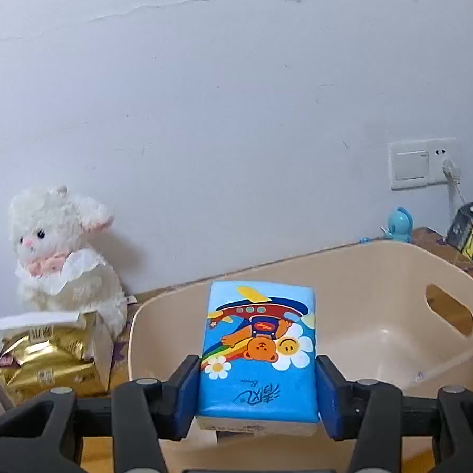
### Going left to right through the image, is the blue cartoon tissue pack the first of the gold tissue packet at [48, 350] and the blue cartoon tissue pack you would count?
no

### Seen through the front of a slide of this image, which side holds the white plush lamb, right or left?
left

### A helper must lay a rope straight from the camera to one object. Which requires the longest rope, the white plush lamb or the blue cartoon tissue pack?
the white plush lamb

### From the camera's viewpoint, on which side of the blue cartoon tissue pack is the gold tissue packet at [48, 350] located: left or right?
left

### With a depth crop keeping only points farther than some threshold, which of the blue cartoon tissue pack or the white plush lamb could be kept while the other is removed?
the white plush lamb

